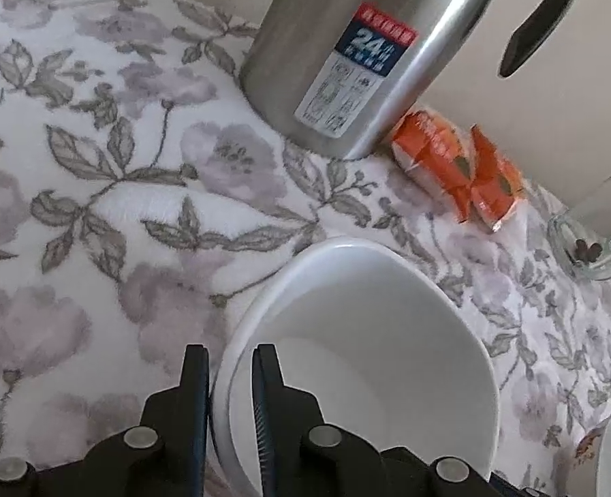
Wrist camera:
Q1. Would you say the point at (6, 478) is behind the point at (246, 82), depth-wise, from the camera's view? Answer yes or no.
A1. no

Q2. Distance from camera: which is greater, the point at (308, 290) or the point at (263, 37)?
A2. point at (263, 37)

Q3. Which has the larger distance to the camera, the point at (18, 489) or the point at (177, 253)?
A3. point at (177, 253)

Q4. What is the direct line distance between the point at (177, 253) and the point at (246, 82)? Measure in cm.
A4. 14.9

